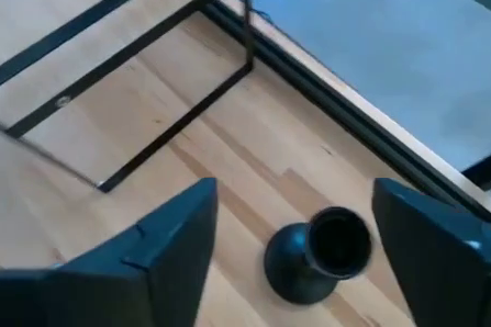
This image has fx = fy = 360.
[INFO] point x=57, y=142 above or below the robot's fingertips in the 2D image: Above
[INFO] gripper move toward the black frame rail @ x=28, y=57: Left by 14.3 cm, up by 2.5 cm, forward by 9.9 cm
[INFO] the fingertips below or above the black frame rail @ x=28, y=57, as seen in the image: Below
